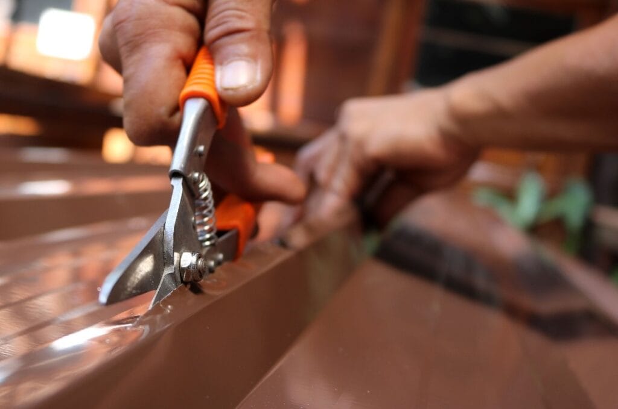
<question>How far away from the viewer does the metal spring coil located at column 205, row 212 sit in cm? A rough figure will do.</question>
<answer>37</answer>
<question>If you stretched a string from the metal spring coil located at column 205, row 212 straight to point column 210, row 73, how long would it be in cm? A rough figure will do.</question>
<answer>6</answer>
<question>Which one is farther, camera-wise: point column 233, row 223 or point column 54, row 215?</question>
<answer>point column 54, row 215</answer>
<question>I want the one farther from the camera, point column 564, row 94 or point column 210, row 73.</question>
<answer>point column 564, row 94</answer>
<question>Judging from the image, how far is point column 54, row 215 from point column 564, row 94 in cm? A rough figure will do.</question>
<answer>31</answer>
